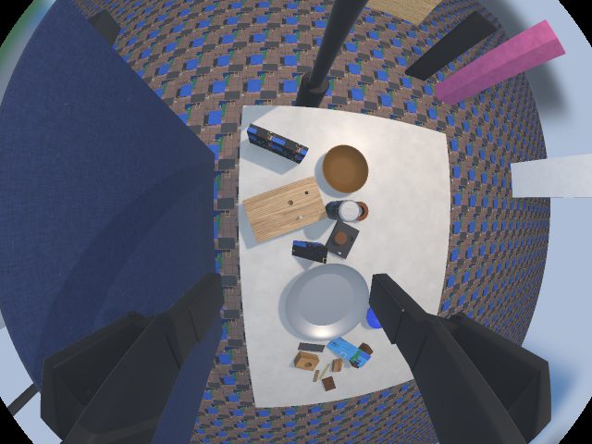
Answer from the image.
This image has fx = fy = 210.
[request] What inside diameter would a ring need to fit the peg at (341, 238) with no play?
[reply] 0.035 metres.
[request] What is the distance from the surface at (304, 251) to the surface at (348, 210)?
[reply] 0.174 metres.
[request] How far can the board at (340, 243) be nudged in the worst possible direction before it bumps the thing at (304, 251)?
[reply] 0.011 metres.
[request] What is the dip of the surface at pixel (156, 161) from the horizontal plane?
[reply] 90 degrees.
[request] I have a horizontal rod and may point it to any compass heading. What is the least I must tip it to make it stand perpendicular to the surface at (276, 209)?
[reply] 90 degrees.
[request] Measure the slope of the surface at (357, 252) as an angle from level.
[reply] 0 degrees.
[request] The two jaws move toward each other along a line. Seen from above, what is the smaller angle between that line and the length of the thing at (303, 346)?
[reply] 15 degrees.
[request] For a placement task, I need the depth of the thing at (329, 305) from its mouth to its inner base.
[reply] 0.031 metres.
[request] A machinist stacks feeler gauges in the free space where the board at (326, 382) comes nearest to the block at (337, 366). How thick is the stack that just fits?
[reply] 0.039 metres.
